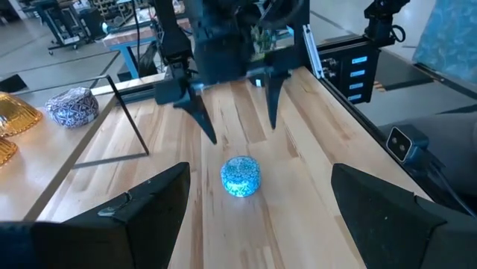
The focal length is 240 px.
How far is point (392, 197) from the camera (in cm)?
7.1
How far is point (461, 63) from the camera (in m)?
2.225
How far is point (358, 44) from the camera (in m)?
0.751
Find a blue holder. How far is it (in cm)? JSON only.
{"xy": [240, 177], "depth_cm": 36.7}
